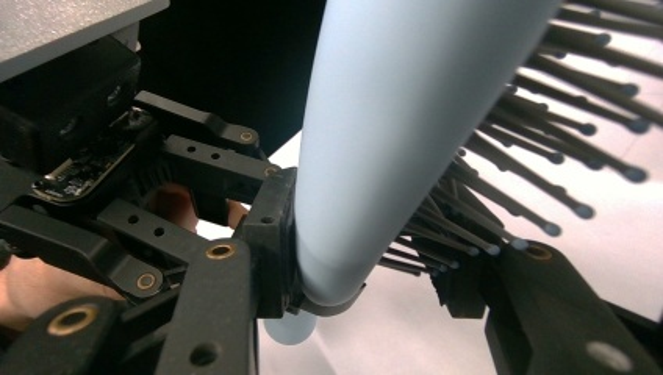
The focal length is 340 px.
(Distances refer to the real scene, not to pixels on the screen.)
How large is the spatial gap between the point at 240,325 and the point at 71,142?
4.08 inches

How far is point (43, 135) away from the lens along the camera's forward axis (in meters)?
0.103

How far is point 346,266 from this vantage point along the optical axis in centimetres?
7.5

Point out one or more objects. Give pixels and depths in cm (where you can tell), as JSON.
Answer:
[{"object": "paddle", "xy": [391, 141], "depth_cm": 5.0}, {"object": "bristles", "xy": [499, 194]}]

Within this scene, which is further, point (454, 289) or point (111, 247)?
point (111, 247)

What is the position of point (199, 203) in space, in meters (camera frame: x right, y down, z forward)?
(-0.062, 0.008, 0.159)

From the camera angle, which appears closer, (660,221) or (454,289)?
(454,289)

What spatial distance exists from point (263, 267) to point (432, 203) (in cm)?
4.1

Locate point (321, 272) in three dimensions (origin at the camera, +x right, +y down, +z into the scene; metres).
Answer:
(-0.002, 0.020, 0.079)

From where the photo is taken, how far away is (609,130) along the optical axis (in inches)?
8.71

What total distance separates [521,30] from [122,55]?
13.3 centimetres

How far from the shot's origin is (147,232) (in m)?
0.107

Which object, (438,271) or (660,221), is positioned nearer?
(438,271)

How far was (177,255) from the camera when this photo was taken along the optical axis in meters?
0.104

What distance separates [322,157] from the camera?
5.8 cm

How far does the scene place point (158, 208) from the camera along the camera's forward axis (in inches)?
6.20

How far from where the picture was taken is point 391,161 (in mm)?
52

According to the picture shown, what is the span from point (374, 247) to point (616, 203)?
18.6 centimetres
